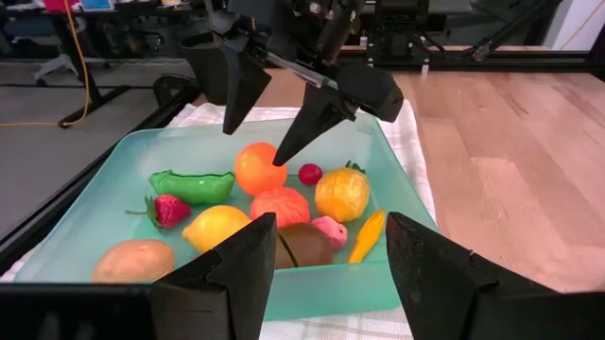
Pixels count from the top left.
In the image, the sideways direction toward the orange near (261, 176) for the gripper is left.
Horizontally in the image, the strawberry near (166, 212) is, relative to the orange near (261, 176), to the left.
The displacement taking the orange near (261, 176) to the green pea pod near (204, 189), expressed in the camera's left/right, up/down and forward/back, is 5.6 centimeters to the left, 1.3 centimeters down and 0.6 centimeters forward.
